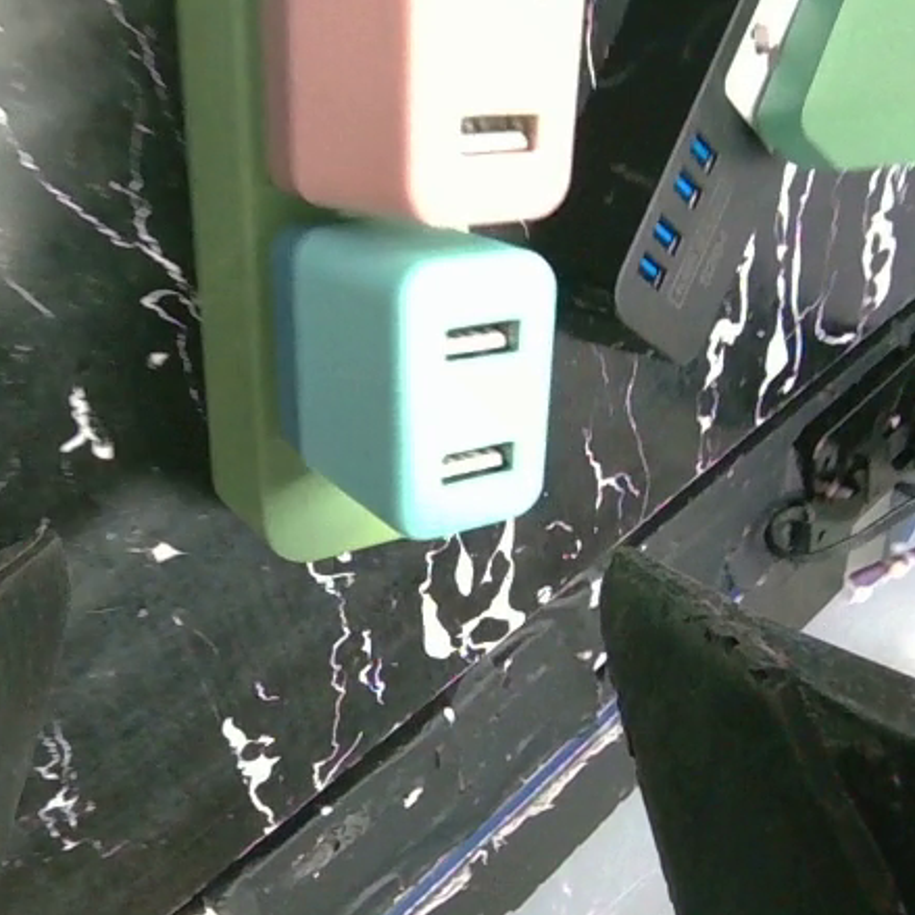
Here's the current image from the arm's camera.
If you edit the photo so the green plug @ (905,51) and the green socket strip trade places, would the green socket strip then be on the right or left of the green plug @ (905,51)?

Right

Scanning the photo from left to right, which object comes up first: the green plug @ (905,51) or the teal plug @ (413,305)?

The teal plug

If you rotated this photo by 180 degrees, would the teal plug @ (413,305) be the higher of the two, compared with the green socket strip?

No

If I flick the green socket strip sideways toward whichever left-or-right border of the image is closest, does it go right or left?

Left

